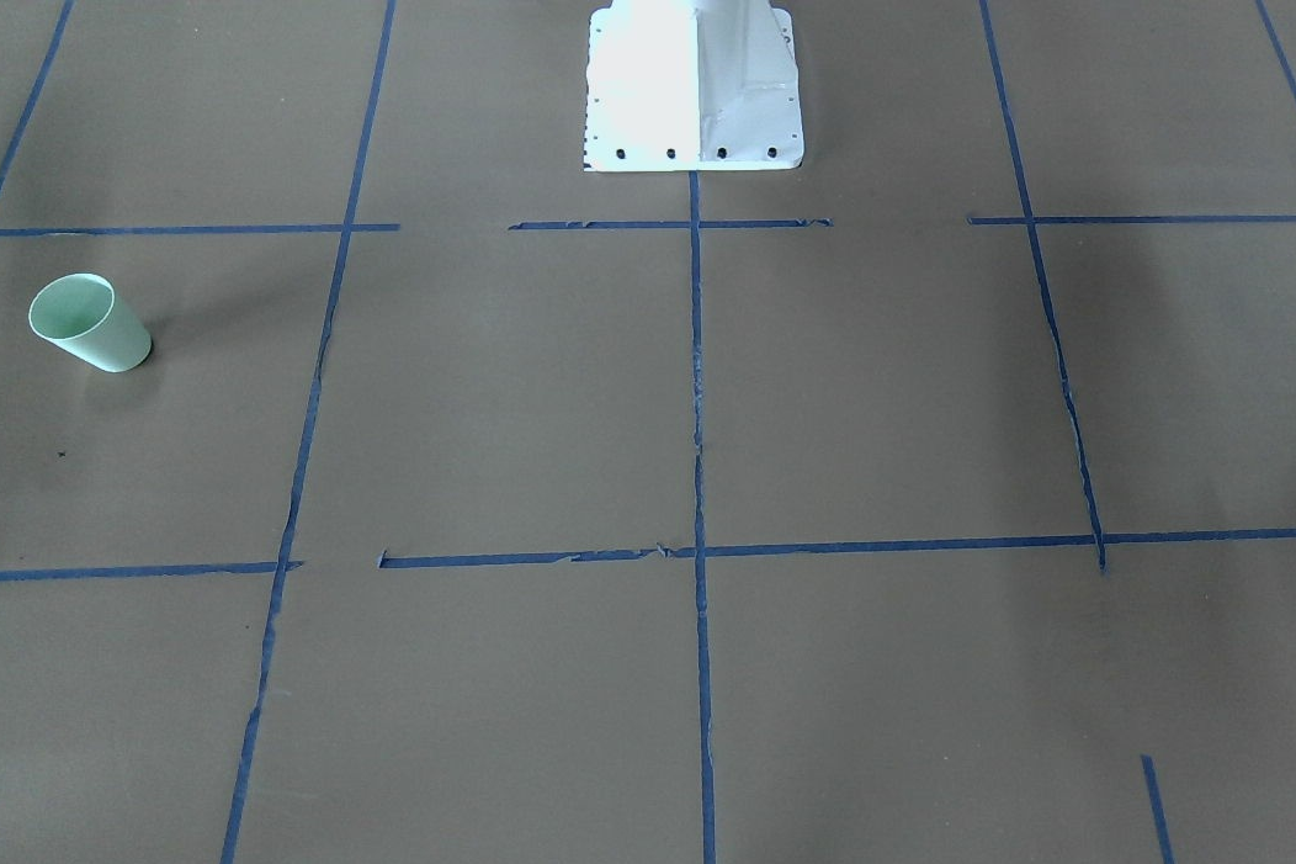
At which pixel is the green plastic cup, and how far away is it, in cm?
(84, 314), 86.6 cm
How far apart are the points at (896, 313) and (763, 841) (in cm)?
56.1
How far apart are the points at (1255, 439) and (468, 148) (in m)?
0.96
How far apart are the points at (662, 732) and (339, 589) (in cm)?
33.5
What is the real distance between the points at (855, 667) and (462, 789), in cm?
36.3
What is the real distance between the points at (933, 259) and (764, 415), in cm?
28.6
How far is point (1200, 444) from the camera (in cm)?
91.3
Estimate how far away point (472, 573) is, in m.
0.82
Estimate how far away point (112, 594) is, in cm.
79.5
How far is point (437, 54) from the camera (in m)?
1.09
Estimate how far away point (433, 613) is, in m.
0.80
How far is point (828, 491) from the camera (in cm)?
87.0
